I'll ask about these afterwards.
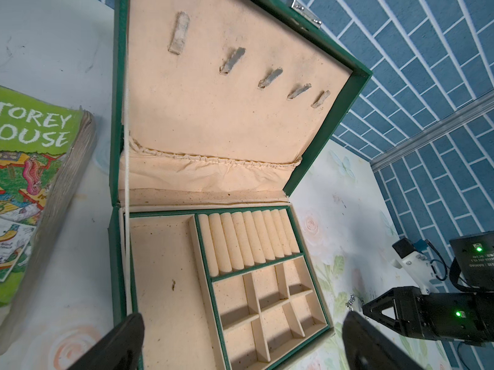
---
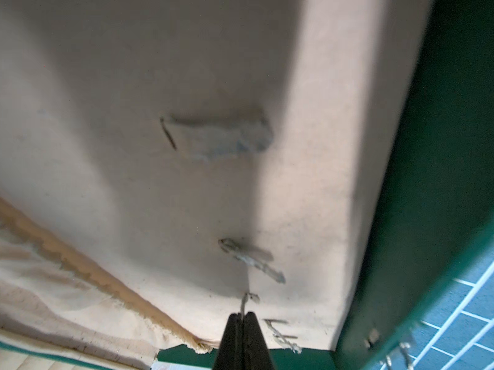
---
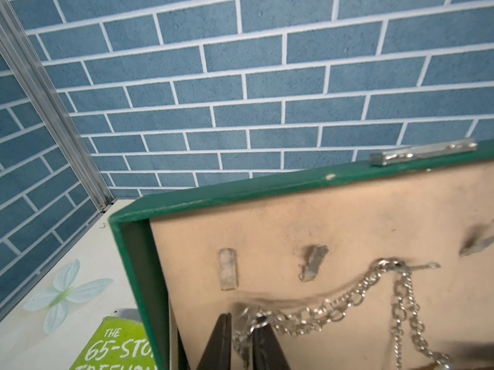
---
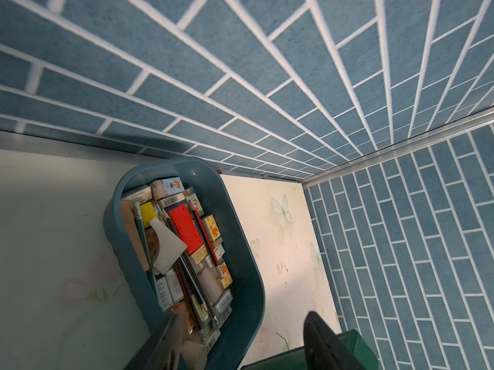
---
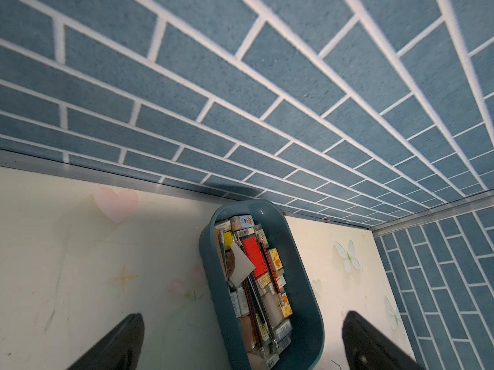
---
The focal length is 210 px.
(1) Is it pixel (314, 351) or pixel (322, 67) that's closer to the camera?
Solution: pixel (322, 67)
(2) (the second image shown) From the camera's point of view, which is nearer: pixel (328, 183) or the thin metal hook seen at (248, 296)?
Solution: pixel (328, 183)
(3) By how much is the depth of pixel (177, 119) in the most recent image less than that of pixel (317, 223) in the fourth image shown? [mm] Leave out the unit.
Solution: 560
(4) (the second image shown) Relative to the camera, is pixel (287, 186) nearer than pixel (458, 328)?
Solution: yes
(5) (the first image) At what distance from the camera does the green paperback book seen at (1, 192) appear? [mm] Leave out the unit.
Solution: 155
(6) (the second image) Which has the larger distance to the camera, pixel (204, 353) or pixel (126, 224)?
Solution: pixel (204, 353)
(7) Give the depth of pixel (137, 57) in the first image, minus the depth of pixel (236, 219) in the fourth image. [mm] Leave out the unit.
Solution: -184
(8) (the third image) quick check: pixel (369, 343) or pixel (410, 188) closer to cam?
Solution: pixel (410, 188)
